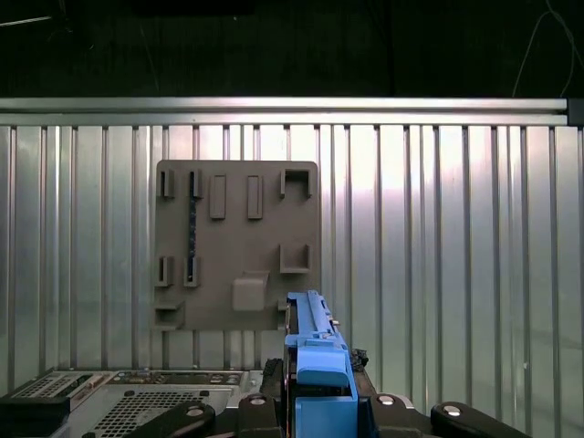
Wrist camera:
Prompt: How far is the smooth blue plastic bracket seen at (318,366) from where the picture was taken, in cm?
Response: Approx. 12.0 centimetres.

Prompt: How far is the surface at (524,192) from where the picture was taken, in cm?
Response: Approx. 48.0 centimetres.

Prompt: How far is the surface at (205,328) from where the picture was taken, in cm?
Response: Approx. 45.8 centimetres.

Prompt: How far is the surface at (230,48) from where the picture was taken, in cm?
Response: Approx. 126.8 centimetres.

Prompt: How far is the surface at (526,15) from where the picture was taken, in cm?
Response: Approx. 132.1 centimetres.

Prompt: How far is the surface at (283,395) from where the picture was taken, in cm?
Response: Approx. 12.4 centimetres.

